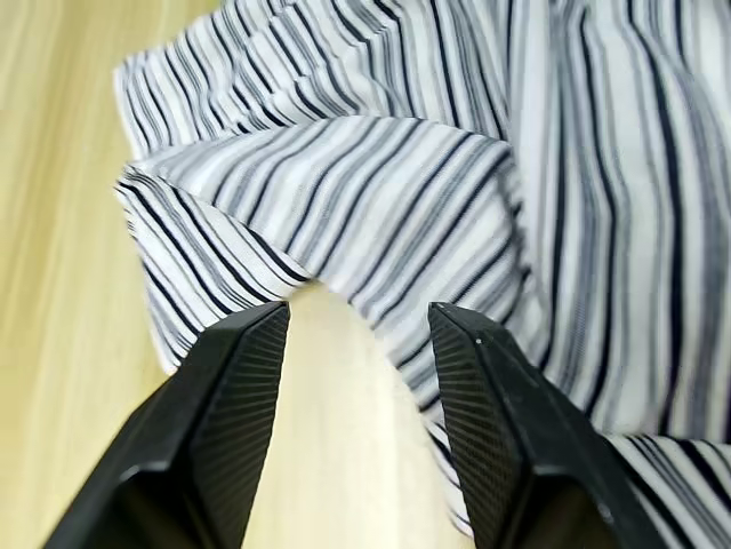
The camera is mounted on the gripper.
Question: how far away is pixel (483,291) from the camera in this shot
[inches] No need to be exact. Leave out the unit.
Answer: 5

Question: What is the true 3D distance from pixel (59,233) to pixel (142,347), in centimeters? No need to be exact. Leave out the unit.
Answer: 12

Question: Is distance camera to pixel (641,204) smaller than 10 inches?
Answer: yes

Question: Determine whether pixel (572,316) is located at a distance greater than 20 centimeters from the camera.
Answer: no

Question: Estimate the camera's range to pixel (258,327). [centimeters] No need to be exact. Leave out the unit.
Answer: 8

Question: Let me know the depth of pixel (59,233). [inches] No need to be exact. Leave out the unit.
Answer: 9

